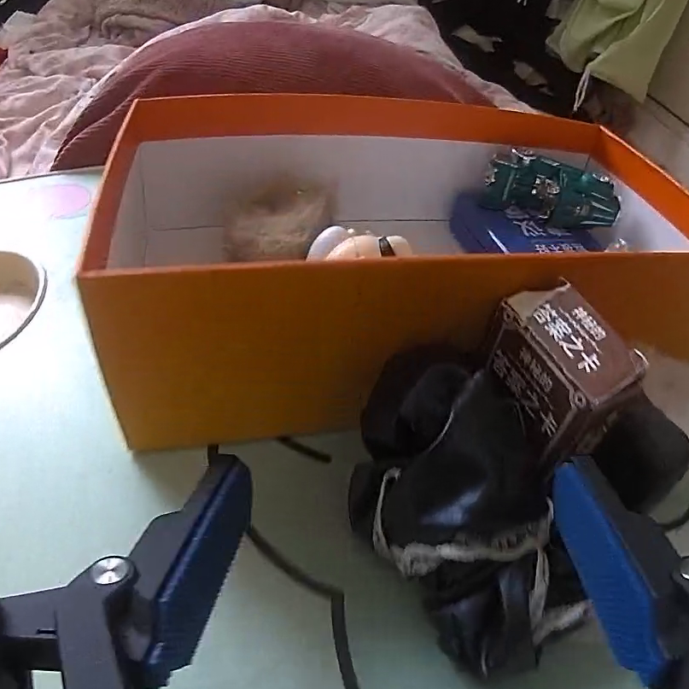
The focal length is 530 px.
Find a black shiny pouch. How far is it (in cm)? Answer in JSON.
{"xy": [462, 509], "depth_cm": 11.2}
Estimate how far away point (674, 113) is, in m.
0.949
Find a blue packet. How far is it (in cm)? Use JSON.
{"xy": [522, 234], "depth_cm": 24.0}
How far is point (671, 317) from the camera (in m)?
0.183
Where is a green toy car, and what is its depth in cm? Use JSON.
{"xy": [551, 188], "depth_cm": 24.2}
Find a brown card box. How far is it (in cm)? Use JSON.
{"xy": [563, 372], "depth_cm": 11.9}
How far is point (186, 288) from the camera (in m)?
0.109
